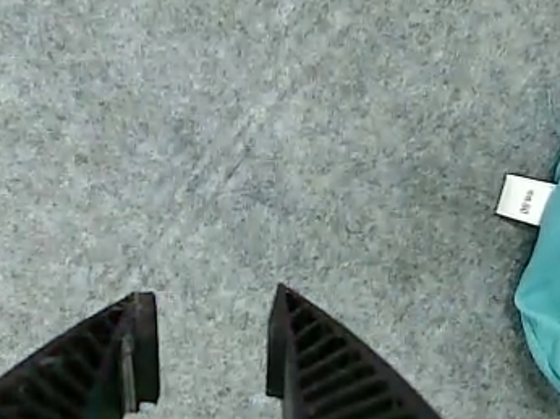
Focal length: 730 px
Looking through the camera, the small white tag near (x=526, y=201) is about twenty-five centimetres away.
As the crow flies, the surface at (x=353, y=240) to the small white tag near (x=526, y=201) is six centimetres.
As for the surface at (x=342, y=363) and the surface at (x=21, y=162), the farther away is the surface at (x=21, y=162).
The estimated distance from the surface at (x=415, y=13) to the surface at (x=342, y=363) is sixteen centimetres.
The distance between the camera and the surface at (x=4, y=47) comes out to twenty-three centimetres.
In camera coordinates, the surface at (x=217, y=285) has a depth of twenty-five centimetres.
